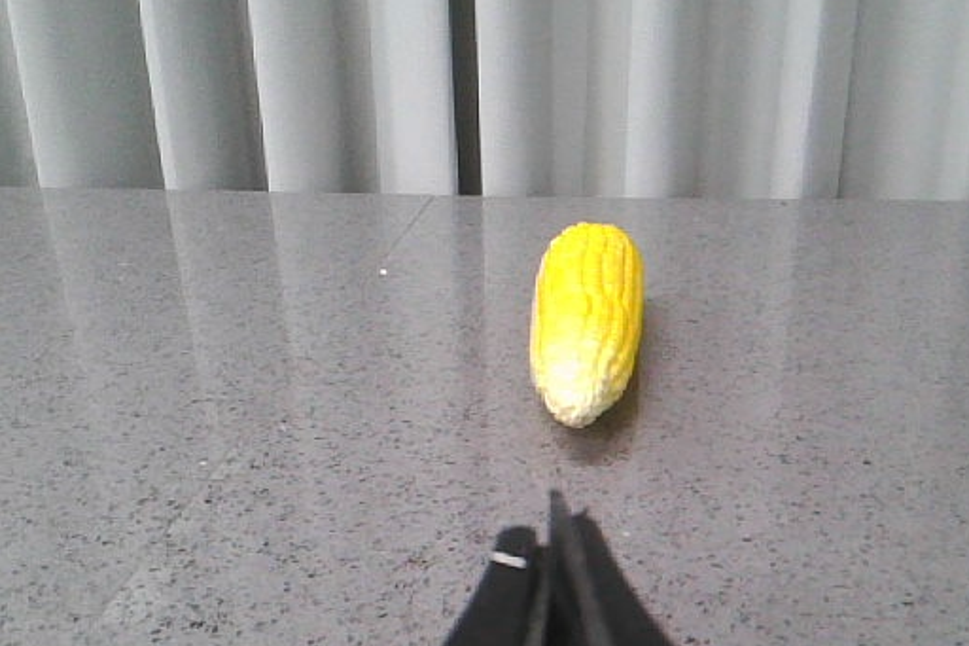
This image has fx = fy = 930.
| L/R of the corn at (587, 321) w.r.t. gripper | Right. |
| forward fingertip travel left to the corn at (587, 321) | 0.25 metres. |
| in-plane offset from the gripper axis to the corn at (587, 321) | 0.02 metres right / 0.05 metres down. |
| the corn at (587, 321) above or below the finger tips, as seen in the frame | Above. |
